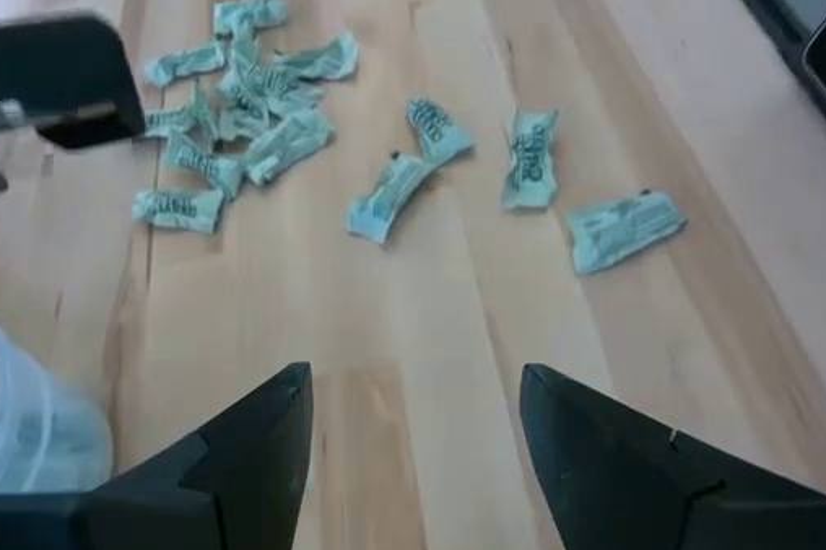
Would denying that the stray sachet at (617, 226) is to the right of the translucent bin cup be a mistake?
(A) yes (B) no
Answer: A
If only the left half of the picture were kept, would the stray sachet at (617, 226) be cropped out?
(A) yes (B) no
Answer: A
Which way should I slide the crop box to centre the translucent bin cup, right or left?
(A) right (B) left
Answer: B
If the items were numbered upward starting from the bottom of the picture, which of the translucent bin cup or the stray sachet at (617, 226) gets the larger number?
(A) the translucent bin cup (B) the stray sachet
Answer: B
